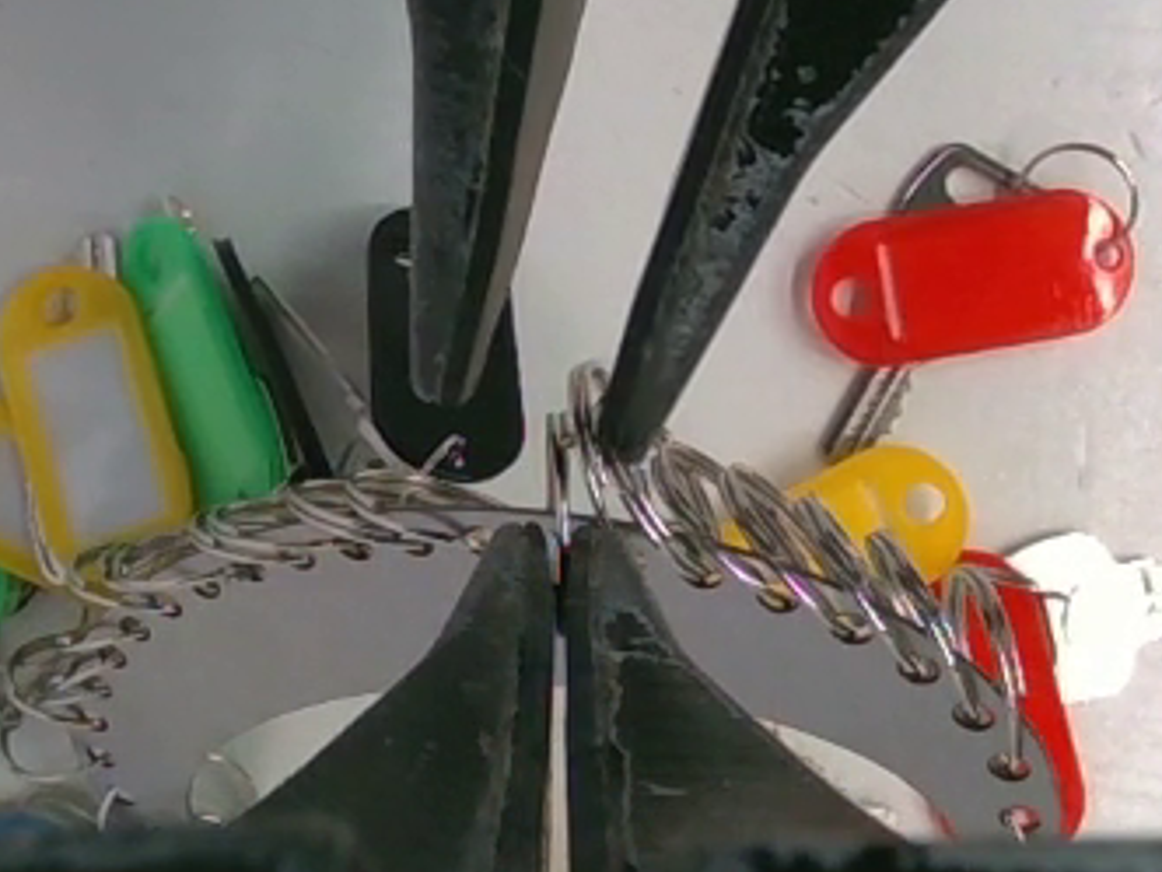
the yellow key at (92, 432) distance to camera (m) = 0.22
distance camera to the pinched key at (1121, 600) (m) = 0.23
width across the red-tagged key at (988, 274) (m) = 0.02
